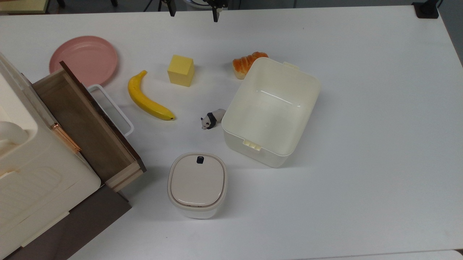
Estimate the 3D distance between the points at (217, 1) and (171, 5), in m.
0.100
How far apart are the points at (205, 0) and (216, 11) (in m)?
0.040
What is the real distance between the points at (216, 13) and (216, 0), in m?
0.028
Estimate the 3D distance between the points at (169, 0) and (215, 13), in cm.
9.3
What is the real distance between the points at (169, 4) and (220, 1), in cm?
11.0
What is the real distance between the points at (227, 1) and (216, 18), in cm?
4.9
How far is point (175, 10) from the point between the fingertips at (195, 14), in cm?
4.3
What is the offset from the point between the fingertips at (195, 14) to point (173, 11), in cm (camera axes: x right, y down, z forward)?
-4.3, -0.5, -0.6
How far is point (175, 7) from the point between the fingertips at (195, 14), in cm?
4.4
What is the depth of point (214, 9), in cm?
63.1
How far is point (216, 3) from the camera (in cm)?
61.6
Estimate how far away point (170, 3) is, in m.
0.642
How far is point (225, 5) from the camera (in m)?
0.612
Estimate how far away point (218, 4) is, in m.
0.620
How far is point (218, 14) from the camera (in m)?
0.645
